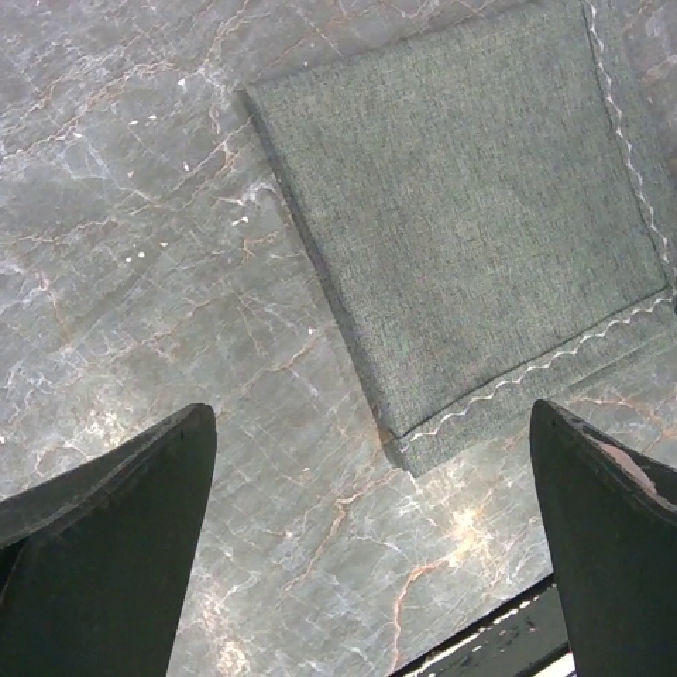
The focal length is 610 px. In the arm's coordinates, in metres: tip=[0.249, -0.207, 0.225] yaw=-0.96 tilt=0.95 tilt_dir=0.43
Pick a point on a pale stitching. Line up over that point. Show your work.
Pale stitching: at (639, 193)
Where the gripper would land: (285, 389)
Error right in the image ≈ 0.239 m
Error up in the image ≈ 0.130 m
Image right, in the arm's axes = (cos(yaw), sin(yaw)) = (cos(-0.96), sin(-0.96)) = (0.574, -0.819)
Image up, in the arm's axes = (-sin(yaw), cos(yaw)) = (0.819, 0.574)
Move = error right · image right + error up · image up = 0.239 · (0.574, -0.819) + 0.130 · (0.819, 0.574) = (0.244, -0.121) m
New position = tip + move = (0.249, -0.207) + (0.244, -0.121) = (0.493, -0.328) m
Length of the move = √(0.244² + (-0.121)²) = 0.272 m
Lined up before moving (within 0.02 m)? 0.272 ≥ 0.02, so no
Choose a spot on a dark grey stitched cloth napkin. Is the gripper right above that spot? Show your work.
Dark grey stitched cloth napkin: at (461, 147)
Where the gripper would land: (285, 389)
Error right in the image ≈ 0.109 m
Error up in the image ≈ 0.151 m
Image right, in the arm's axes = (cos(yaw), sin(yaw)) = (cos(-0.96), sin(-0.96)) = (0.574, -0.819)
Image up, in the arm's axes = (-sin(yaw), cos(yaw)) = (0.819, 0.574)
Move = error right · image right + error up · image up = 0.109 · (0.574, -0.819) + 0.151 · (0.819, 0.574) = (0.186, -0.003) m
New position = tip + move = (0.249, -0.207) + (0.186, -0.003) = (0.435, -0.210) m
Length of the move = √(0.186² + (-0.003)²) = 0.186 m
Lined up (within 0.02 m)? 0.186 ≥ 0.02, so no
